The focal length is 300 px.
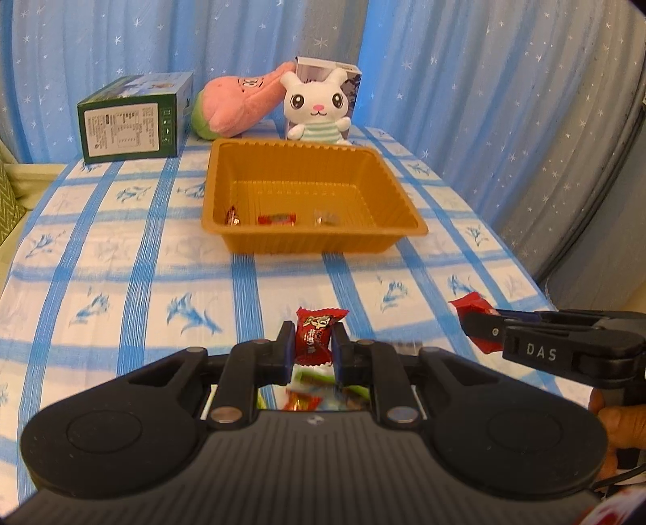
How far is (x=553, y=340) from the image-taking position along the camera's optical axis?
115mm

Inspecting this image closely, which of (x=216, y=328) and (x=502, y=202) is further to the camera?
(x=502, y=202)

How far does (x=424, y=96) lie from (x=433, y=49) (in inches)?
5.94

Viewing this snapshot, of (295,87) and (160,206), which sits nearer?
(160,206)

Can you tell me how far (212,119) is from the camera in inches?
19.74

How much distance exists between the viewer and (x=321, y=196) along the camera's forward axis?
47.6cm

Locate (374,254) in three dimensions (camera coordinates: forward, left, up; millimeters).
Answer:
(408, -81, 2)

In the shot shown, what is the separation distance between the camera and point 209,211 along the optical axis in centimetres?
31.1

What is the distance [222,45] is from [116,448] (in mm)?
898

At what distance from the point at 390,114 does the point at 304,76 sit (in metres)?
0.384

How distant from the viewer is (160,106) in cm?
43.0

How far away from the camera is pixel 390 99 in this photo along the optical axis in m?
0.786

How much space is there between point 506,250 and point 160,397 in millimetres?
581

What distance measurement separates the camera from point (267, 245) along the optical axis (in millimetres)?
350

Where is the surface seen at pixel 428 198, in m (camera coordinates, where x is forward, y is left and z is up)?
(0.553, -0.222, 0.112)

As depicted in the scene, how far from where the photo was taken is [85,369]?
0.691 ft

